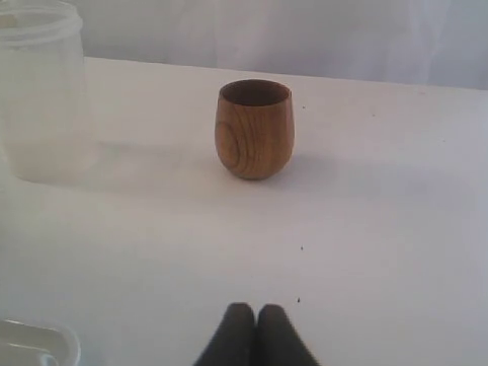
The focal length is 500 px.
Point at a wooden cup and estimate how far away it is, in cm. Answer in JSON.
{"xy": [252, 129], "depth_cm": 47.3}
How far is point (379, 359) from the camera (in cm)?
32.6
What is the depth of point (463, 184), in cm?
50.6
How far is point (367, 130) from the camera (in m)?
0.61
